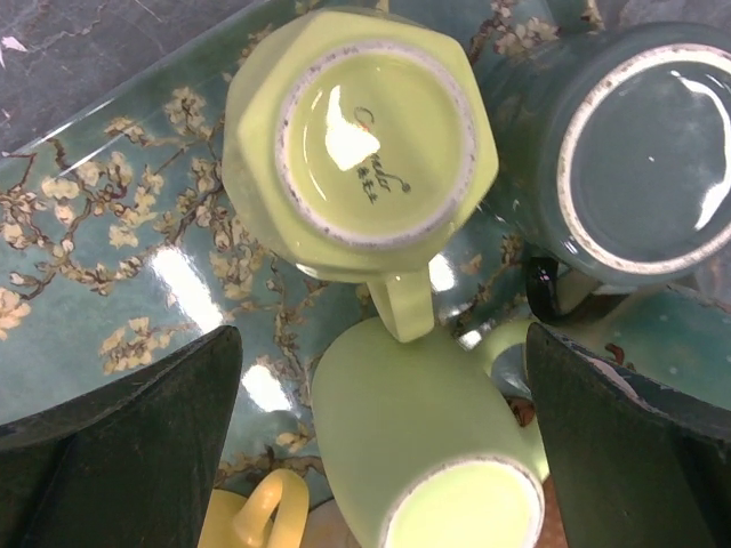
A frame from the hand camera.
Query: Depth reading at the spot at pixel (610,83)?
A. 139 mm B. 80 mm C. 46 mm
Result: A.
Query: Depth reading at the spot at pixel (489,293)?
A. 251 mm B. 126 mm
Result: A.
Query: How far from the camera would you say the spot at pixel (168,345) is?
A. 227 mm B. 143 mm C. 361 mm D. 575 mm
Result: A.
